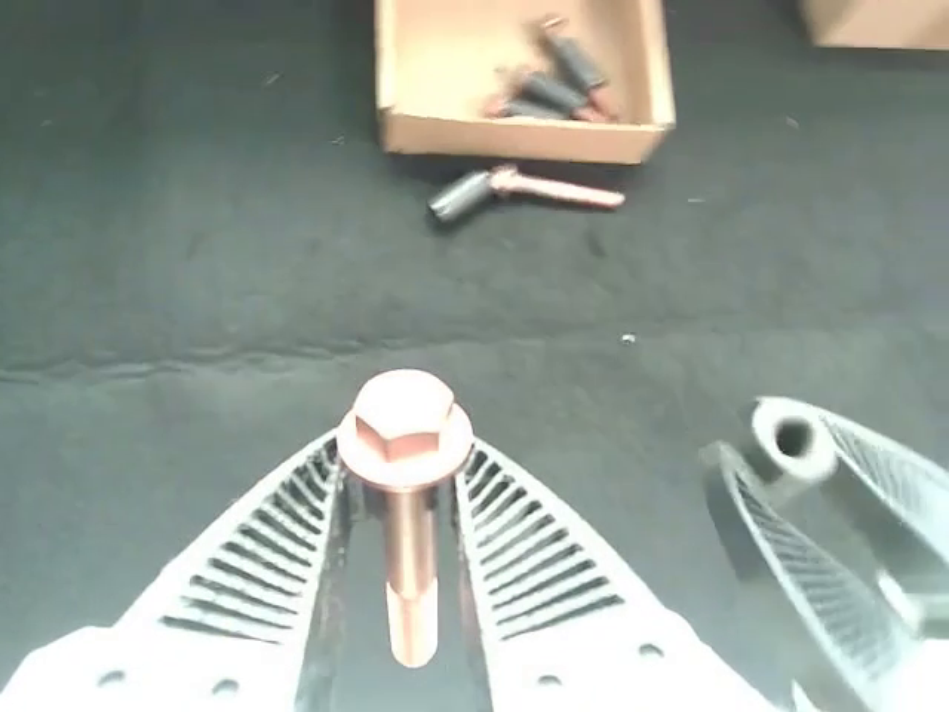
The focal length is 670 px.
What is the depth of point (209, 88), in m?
0.40
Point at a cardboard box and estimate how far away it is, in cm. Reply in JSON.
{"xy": [442, 51], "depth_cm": 41.4}
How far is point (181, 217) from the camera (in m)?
0.37
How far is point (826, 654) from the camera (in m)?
0.14
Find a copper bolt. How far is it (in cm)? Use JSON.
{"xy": [509, 181], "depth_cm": 38.7}
